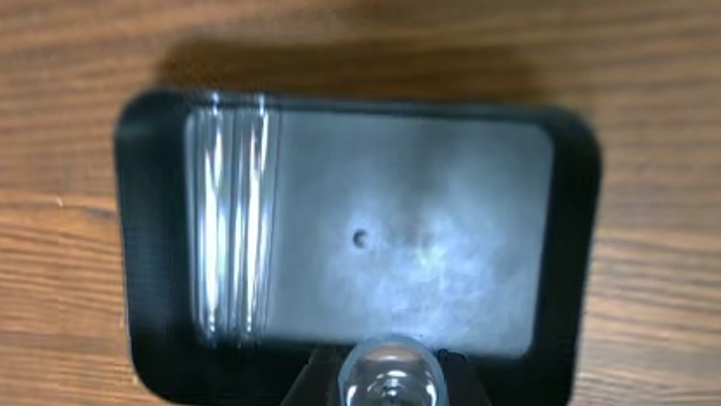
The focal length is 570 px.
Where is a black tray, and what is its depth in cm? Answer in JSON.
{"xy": [428, 242], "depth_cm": 25.6}
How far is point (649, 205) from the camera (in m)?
0.246
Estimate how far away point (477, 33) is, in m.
0.236
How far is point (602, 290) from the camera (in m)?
0.256
